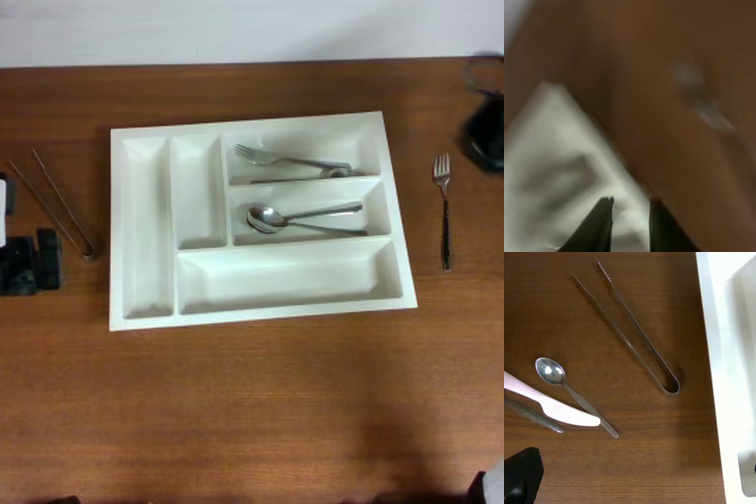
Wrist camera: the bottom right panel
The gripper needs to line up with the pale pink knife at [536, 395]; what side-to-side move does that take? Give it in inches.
Left by 5.8 in
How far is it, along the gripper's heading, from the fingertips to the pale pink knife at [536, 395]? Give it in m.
About 0.180 m
